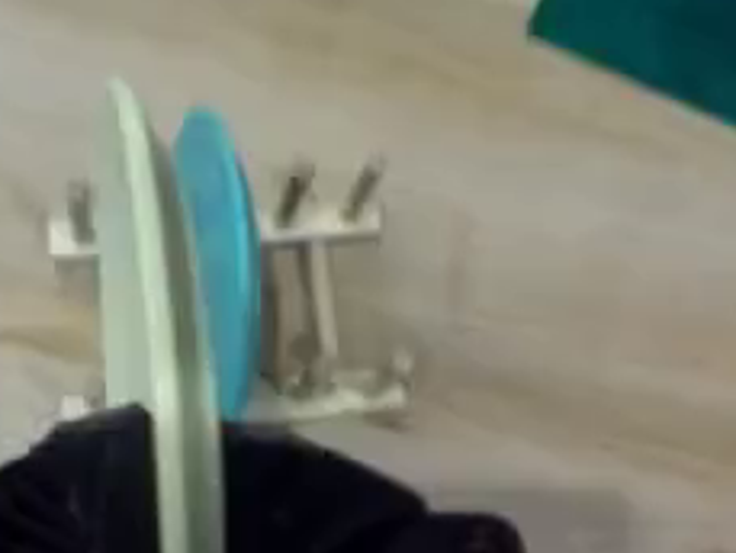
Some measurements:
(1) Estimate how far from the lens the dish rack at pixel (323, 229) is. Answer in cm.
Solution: 45.1
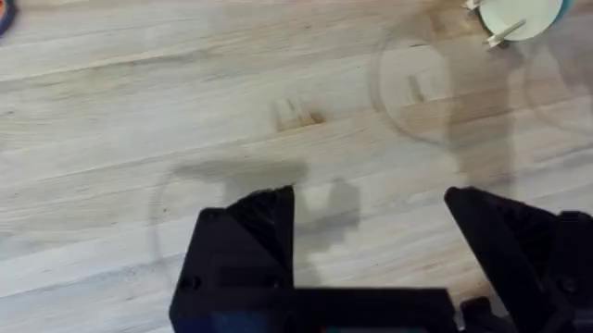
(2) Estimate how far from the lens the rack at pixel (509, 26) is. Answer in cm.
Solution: 51.5
